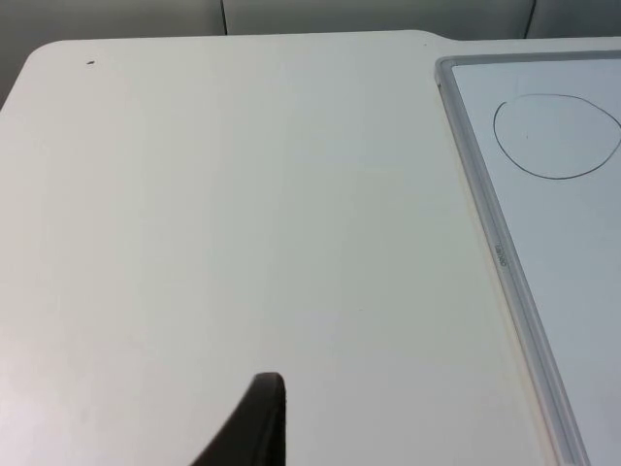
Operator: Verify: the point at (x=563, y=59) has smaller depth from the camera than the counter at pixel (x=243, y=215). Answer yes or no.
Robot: no
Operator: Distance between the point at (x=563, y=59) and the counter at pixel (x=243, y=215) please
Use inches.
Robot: 17 inches
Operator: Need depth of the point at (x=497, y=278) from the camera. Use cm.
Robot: 49 centimeters
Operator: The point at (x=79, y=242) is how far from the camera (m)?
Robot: 0.52 meters
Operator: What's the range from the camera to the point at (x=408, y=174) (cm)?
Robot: 57 centimeters
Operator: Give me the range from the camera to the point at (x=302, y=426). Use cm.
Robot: 40 centimeters
